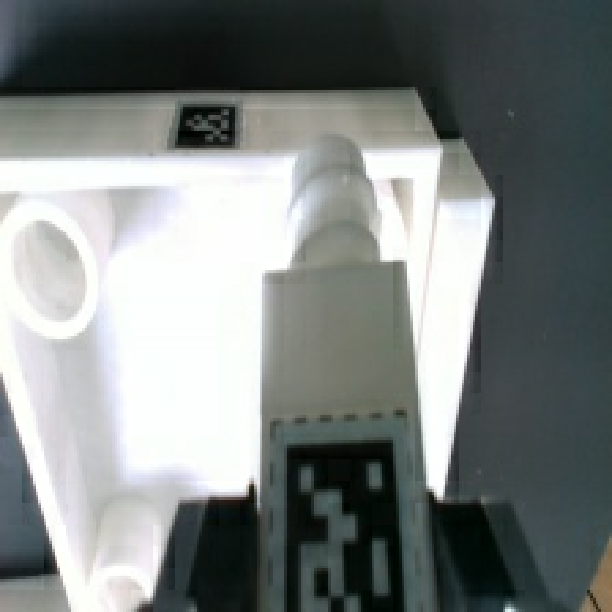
The distance between the lens and the slab tag at (206, 121) is 157 mm.
The distance between the lens and the round socket at (50, 266) is 177 mm.
The distance between the lens and the square slab at (192, 356) is 203 mm.
The distance between the lens and the surface at (596, 217) is 207 mm.
The distance between the lens and the surface at (337, 449) is 76 mm.
The distance between the lens and the surface at (394, 129) is 159 mm.
distance from the square slab at (192, 356) to the round socket at (50, 266) is roughly 61 mm
Out of the surface at (495, 258) and the surface at (463, 457), the one further from the camera is the surface at (463, 457).
